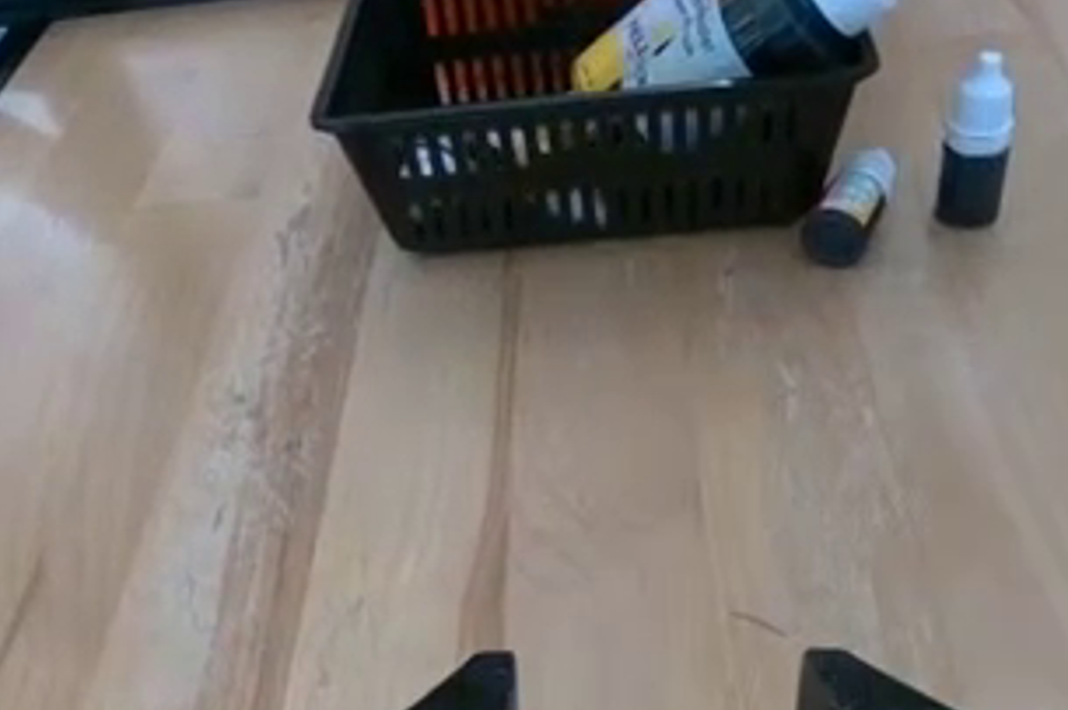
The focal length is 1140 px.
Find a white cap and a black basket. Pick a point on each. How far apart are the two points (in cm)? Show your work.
White cap: at (978, 127), depth ≈ 30.9 cm
Black basket: at (505, 162), depth ≈ 32.9 cm
Offset in the image plane ≈ 13.0 cm
Depth offset = 32.9 − 30.9 = 2.0 cm
Distance = √(offset in the image plane² + depth offset²) = √(13.0² + 2.0²) = 13.2 cm
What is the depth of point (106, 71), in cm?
50.4
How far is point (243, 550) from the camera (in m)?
0.284
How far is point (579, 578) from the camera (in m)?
0.264
